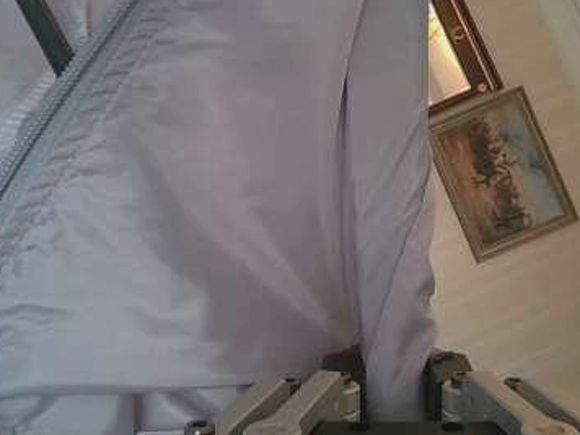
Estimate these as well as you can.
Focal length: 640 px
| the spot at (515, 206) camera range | 345.2 centimeters |
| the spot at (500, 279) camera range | 346.7 centimeters |
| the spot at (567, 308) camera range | 342.2 centimeters |
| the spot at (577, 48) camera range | 342.6 centimeters |
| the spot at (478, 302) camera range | 348.1 centimeters |
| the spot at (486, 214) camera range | 347.0 centimeters |
